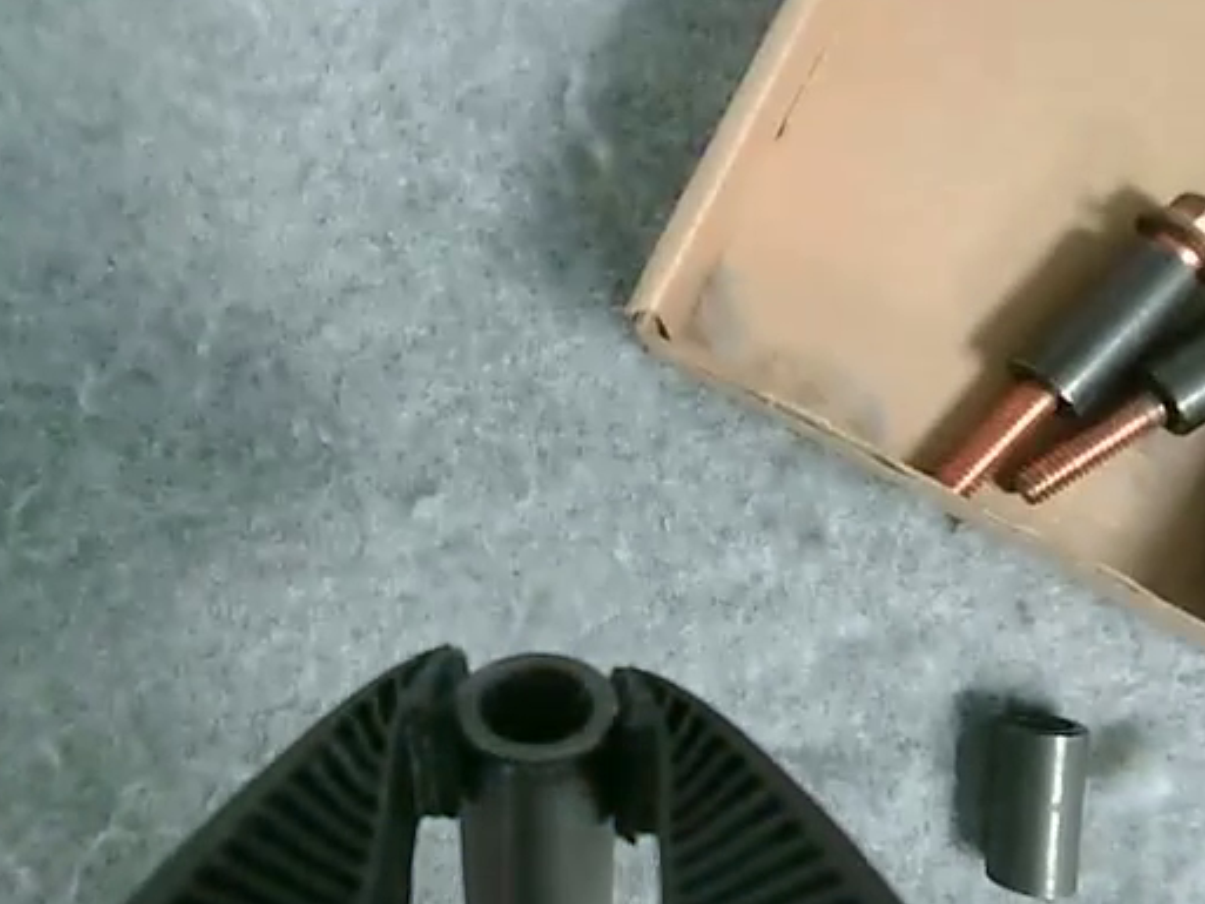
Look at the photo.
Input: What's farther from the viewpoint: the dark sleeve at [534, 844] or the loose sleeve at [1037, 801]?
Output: I think the loose sleeve.
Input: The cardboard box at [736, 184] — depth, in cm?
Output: 19.9 centimetres or so.
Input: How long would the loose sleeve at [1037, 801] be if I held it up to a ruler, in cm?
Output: around 3.7 centimetres
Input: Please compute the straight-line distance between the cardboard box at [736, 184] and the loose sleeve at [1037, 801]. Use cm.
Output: approx 13.6 centimetres
